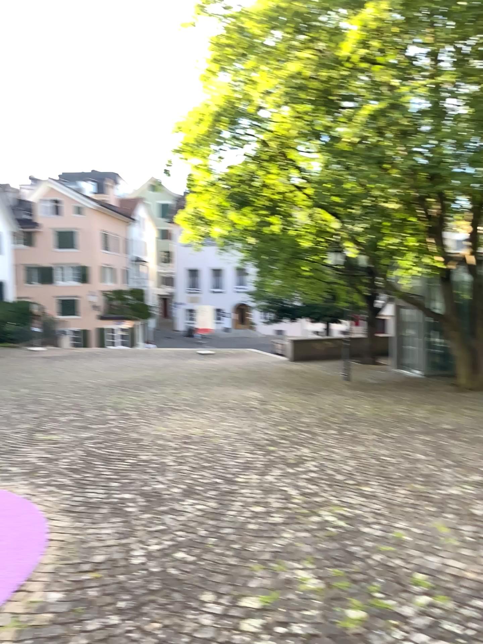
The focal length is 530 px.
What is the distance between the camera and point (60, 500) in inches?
160

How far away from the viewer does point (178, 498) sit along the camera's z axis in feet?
13.1

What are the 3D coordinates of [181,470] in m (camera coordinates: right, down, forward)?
(-0.53, 1.38, 4.76)

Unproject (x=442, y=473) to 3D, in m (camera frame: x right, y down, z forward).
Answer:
(1.67, 1.31, 4.42)

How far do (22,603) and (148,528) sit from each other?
3.24 ft

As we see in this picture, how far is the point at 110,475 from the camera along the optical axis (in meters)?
4.73

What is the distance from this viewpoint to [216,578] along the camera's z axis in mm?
2699

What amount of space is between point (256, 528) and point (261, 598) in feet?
2.78

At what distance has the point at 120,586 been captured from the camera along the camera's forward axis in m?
2.67

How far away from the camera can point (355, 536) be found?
10.4ft

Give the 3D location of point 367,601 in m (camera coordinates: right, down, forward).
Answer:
(0.58, 1.31, 2.44)

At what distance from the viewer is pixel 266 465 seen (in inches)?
189

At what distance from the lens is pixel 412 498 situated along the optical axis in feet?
12.5

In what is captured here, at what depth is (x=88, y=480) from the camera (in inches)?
181
